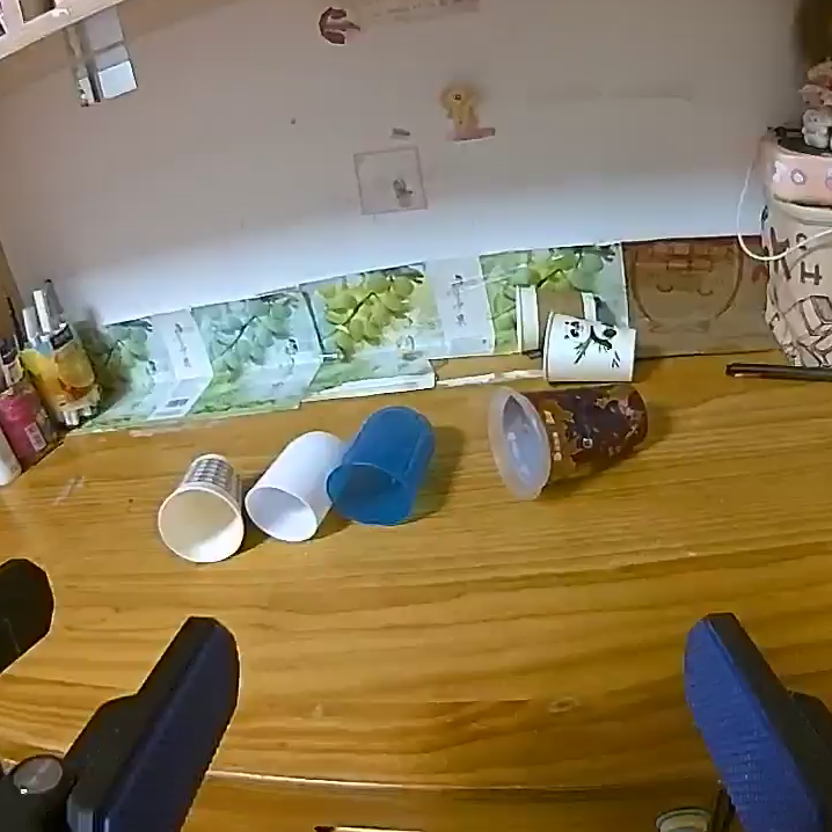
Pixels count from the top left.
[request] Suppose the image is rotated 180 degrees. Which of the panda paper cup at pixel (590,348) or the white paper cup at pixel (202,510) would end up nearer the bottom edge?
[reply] the panda paper cup
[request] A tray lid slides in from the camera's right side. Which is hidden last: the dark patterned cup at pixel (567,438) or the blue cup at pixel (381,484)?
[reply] the blue cup
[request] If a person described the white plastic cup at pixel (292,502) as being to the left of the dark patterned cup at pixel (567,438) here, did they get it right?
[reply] yes
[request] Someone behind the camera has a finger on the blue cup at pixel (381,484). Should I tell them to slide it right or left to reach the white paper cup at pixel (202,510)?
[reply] left
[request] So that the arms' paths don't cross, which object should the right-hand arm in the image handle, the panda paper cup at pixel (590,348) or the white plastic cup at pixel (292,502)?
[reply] the panda paper cup
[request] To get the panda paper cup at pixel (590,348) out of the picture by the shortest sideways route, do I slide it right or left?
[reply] right
